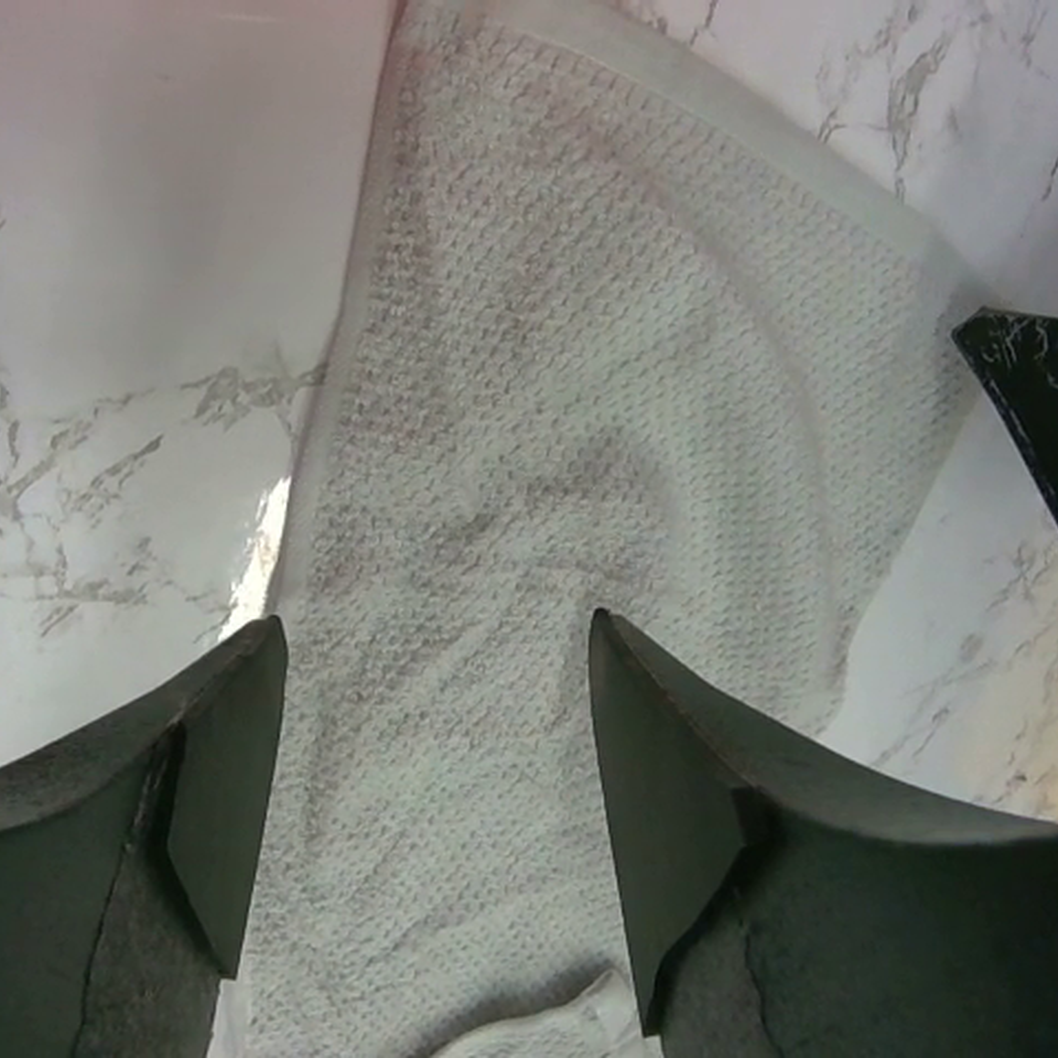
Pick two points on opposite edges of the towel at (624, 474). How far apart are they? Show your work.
Physical size ≈ 30.8 cm
Endpoints: (506, 1016), (713, 71)
Size in the image = √((713 - 506)² + (1016 - 71)²) = 967 px
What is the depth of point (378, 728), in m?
0.245
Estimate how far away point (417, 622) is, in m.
0.239
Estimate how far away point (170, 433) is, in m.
0.197
